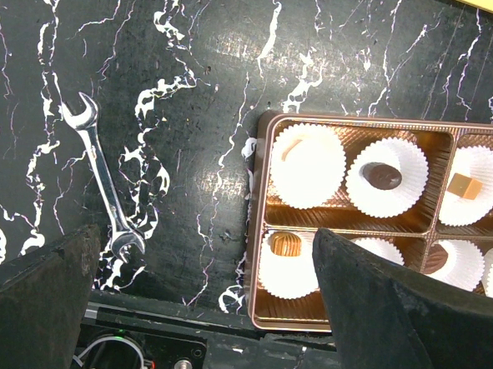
Q1. If a robot asked for the leftmost of the silver wrench at (83, 122) and the light brown cube at (465, 187) picked the silver wrench at (83, 122), did it make a mistake?
a: yes
b: no
A1. b: no

Q2. Suppose the light brown cube at (465, 187) is moved to where the silver wrench at (83, 122) now sits. Which way does it go in the image, left or right?
a: left
b: right
A2. a: left

